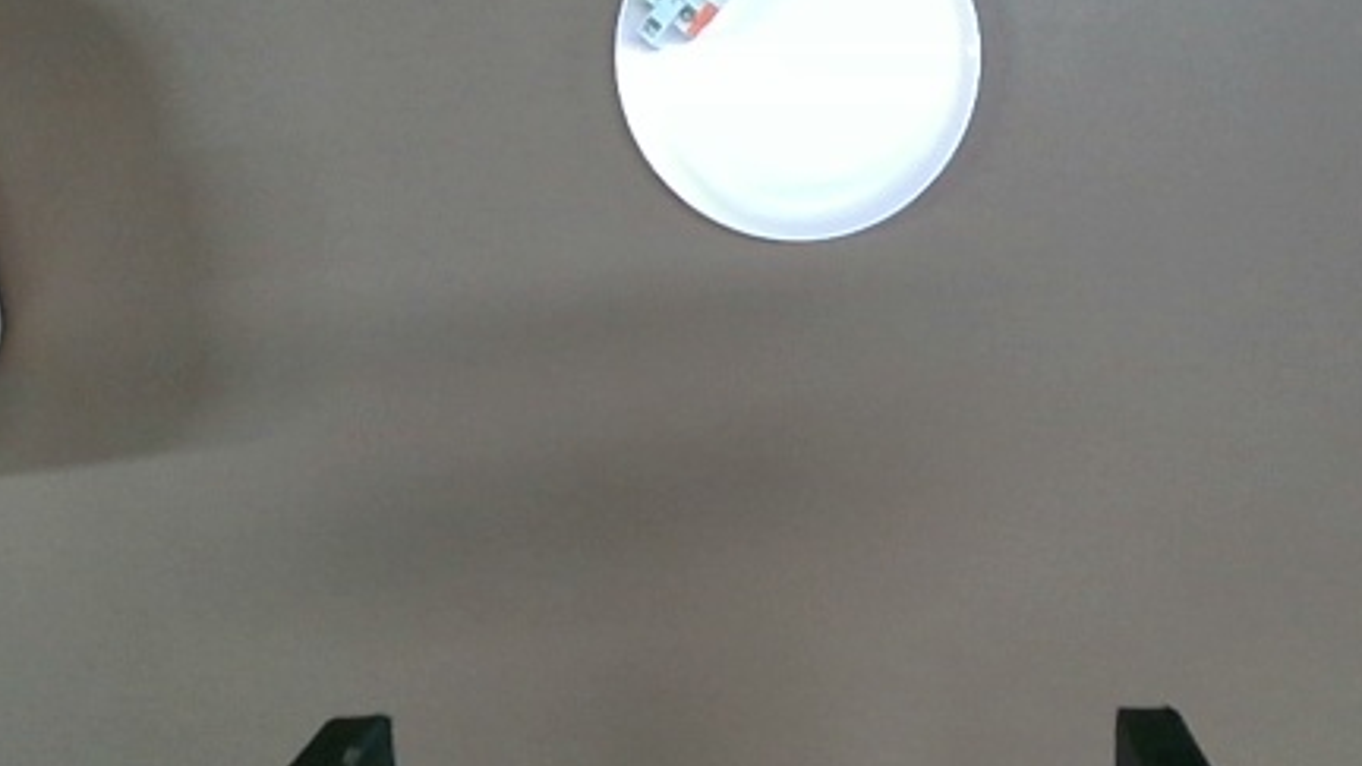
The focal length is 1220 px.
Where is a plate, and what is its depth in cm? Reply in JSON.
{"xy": [818, 105], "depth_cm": 63.5}
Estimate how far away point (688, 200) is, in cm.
63.1
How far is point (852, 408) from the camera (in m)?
0.663
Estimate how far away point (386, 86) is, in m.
0.639
